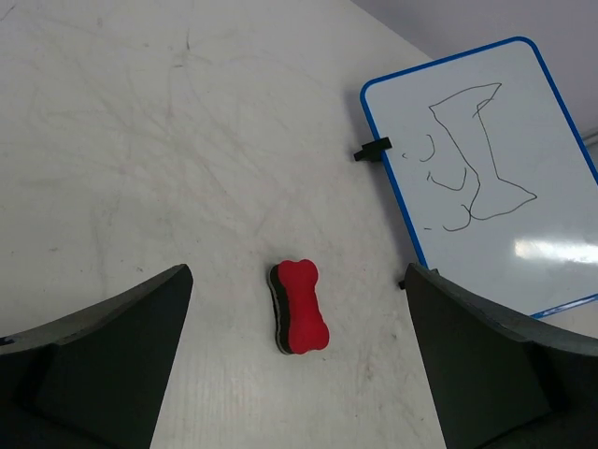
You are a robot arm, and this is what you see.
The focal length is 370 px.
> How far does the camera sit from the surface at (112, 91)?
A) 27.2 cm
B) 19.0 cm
A
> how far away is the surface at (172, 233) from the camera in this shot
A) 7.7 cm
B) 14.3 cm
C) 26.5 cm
C
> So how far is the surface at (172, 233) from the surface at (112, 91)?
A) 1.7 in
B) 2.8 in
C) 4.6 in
C
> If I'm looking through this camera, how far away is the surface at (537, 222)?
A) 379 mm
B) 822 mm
A
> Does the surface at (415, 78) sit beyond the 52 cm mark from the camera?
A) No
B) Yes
A
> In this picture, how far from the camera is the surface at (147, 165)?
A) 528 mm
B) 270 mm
B
